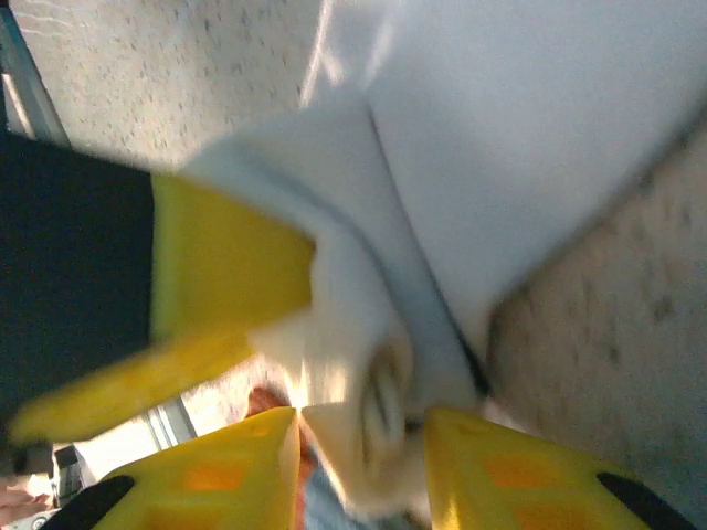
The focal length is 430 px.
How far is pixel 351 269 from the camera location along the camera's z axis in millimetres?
94

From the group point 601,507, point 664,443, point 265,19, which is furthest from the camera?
point 265,19

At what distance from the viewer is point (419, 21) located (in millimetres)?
95

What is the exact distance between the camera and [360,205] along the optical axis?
104 millimetres

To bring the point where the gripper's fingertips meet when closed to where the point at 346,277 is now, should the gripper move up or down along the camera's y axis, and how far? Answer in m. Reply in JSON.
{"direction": "up", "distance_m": 0.033}

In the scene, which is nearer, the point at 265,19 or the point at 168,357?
the point at 168,357

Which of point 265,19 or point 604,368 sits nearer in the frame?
point 604,368

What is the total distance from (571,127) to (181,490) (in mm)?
87

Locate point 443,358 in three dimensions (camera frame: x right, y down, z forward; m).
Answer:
(0.020, 0.020, 0.099)

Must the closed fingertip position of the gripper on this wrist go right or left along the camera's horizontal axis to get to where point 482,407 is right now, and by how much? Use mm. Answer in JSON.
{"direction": "right", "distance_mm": 28}

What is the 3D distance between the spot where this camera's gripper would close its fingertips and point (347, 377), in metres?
0.015

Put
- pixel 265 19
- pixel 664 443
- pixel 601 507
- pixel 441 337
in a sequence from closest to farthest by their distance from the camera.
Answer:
pixel 601 507
pixel 664 443
pixel 441 337
pixel 265 19

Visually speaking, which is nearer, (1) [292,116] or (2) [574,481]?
(2) [574,481]

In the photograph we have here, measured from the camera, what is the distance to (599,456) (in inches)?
3.30

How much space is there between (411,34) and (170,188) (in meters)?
0.063

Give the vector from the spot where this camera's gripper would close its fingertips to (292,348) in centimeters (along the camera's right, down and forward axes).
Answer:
(-1.5, -1.7, 0.4)

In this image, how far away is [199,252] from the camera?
0.081 meters

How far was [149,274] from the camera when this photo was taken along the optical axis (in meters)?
0.076

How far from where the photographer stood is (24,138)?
78 mm

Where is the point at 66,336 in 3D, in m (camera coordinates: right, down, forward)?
(-0.046, 0.011, 0.069)

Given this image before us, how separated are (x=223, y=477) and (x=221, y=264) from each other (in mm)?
38

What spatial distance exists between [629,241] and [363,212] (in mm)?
55

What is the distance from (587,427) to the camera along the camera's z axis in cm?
8.5

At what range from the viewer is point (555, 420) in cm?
8.9

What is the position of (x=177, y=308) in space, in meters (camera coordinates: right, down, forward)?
(-0.031, 0.007, 0.075)

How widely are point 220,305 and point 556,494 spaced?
62 mm
